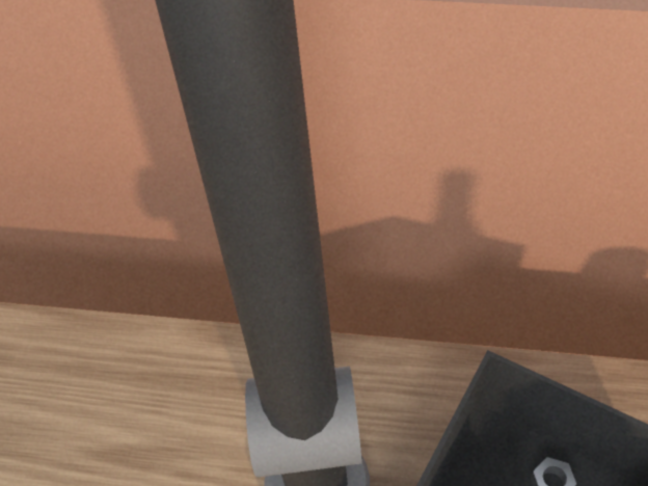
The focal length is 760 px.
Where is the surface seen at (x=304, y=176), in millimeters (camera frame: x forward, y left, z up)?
(425, 11, 37)

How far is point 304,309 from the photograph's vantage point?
1.636ft

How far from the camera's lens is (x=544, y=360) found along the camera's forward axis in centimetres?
88.3

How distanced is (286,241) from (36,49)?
0.569 meters

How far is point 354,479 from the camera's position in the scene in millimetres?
780

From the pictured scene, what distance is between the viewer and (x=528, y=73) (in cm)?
79.6

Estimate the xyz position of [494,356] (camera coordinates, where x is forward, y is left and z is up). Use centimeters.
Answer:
(75.8, -17.1, -11.4)

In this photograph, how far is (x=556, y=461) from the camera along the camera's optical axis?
788 mm

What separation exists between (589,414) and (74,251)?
81.7cm

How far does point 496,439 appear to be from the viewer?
827 mm

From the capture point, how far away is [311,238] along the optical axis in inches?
18.12

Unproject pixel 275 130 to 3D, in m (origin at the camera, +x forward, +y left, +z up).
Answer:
(0.385, 0.024, 0.057)

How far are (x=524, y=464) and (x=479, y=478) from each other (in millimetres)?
52

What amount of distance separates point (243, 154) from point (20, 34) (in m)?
0.587

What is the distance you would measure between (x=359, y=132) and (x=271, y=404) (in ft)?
1.359

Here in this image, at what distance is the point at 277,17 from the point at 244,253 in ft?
0.503

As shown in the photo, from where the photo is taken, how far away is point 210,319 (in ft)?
4.341

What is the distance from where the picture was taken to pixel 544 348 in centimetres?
124.3
